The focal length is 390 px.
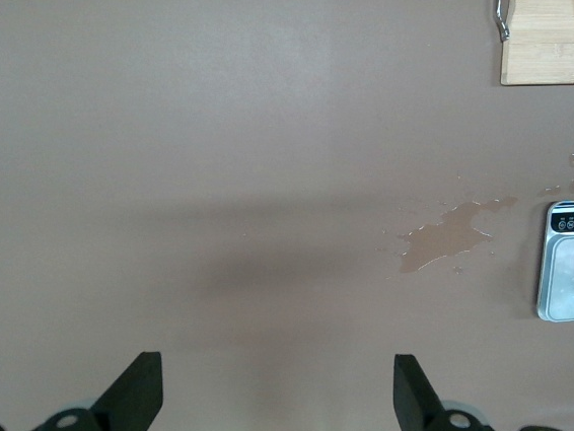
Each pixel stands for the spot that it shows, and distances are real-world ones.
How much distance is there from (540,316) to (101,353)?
0.71 metres

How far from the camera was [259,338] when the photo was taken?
632 millimetres

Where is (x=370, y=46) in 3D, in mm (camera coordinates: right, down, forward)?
(117, -235, 538)

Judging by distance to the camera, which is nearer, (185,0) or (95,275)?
(185,0)

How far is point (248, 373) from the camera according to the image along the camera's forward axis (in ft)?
2.12

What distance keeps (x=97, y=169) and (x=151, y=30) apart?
0.20 m

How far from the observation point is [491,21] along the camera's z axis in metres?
0.54

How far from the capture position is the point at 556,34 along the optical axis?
537mm

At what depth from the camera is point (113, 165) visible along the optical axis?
0.56 metres

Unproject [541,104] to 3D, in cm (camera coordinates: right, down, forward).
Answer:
(38.2, -16.6, 56.9)

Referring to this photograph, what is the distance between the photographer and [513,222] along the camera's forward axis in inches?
24.02

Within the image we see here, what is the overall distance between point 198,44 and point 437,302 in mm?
533

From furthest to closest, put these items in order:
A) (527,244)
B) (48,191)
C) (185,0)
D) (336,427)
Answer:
1. (336,427)
2. (527,244)
3. (48,191)
4. (185,0)

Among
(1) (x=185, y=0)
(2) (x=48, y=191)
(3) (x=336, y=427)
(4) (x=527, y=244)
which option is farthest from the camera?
(3) (x=336, y=427)

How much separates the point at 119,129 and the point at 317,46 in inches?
11.64

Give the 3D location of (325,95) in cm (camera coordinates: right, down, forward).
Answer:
(5.4, -16.9, 55.1)

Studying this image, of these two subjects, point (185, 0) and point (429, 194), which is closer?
point (185, 0)

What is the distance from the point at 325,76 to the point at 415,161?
0.599ft

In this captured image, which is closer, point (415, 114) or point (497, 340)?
point (415, 114)

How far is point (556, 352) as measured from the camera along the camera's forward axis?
67.0 centimetres

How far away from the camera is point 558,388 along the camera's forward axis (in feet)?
2.26

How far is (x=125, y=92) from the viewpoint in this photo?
0.54 m

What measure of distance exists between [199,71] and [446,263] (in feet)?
1.54
